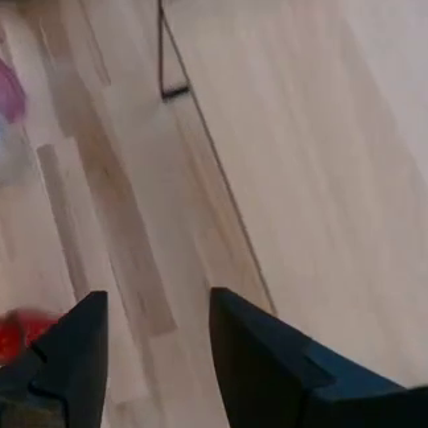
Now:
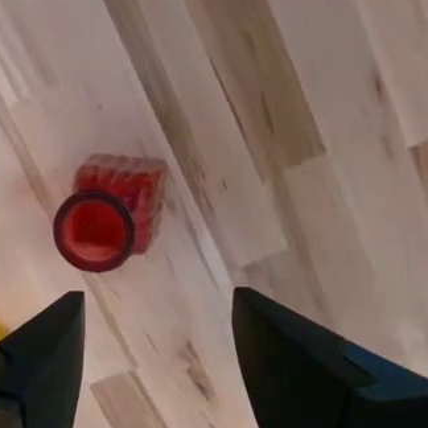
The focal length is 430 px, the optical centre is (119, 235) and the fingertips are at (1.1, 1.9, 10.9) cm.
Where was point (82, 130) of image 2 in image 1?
[25, 288]
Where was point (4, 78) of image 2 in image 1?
out of view
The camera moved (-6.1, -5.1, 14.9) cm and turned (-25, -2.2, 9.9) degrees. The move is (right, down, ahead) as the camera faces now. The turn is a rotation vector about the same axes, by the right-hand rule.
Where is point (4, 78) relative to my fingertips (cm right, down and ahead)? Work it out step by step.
In image 1: out of view, so can't triangulate
Depth by eye: about 28.6 cm
Right of the camera = (x - centre x) * depth / focal length = (4 - 119) * 28.6 / 430 = -7.6 cm
Down from the camera = (y - centre y) * depth / focal length = (78 - 235) * 28.6 / 430 = -10.4 cm
From the fingertips = (right, down, depth) - fingertips = (-7.6, -10.4, 28.6) - (1.1, 1.9, 10.9) = (-8.7, -12.3, 17.7) cm
Between the fingers? no
